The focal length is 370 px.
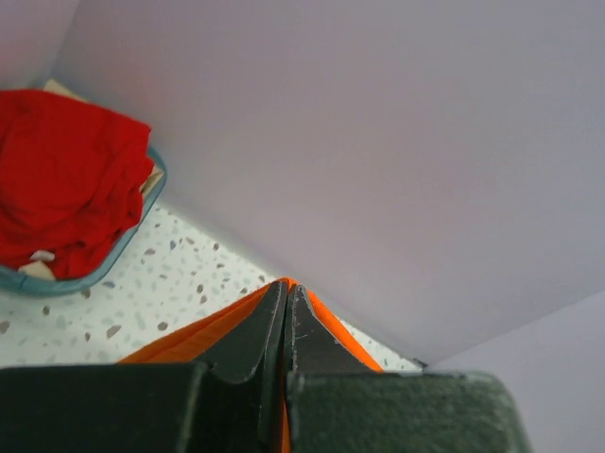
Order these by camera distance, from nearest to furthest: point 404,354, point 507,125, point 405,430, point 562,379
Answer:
1. point 405,430
2. point 507,125
3. point 562,379
4. point 404,354

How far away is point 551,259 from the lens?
2.680 feet

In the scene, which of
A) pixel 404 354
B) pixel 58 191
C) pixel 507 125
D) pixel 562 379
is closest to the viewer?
pixel 58 191

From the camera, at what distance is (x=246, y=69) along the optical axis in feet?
1.96

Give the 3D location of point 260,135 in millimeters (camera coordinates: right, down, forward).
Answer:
(-88, -172, 670)

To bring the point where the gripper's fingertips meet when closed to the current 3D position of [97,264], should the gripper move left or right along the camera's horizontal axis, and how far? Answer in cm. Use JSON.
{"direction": "left", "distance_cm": 29.0}

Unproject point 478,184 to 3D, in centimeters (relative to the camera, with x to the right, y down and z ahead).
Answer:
(32.7, -8.7, 70.4)

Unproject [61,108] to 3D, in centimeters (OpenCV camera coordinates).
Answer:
(-38.4, -18.9, 56.6)

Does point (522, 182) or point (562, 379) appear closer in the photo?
point (522, 182)

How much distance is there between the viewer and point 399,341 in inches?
41.91

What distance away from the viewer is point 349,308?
97.6 cm

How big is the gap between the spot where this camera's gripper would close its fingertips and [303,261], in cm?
72.5

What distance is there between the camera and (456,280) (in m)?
0.89

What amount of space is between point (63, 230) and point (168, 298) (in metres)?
0.21

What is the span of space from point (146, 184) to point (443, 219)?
0.59 metres

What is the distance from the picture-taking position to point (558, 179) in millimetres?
682

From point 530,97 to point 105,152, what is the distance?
0.69 m

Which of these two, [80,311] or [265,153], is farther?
[265,153]

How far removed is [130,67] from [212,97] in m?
0.14

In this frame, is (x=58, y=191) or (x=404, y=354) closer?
(x=58, y=191)

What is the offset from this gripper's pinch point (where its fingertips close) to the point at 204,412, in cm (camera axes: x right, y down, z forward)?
(-0.2, -0.6, -11.2)

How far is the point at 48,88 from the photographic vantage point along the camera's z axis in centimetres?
60.3

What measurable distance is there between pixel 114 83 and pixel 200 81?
0.15 meters

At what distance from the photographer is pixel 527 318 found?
96.2 centimetres

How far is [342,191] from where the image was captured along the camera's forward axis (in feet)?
2.42

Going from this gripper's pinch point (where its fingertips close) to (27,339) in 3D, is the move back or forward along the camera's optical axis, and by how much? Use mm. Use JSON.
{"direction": "forward", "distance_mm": 331}

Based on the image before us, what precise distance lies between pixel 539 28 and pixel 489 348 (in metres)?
0.82
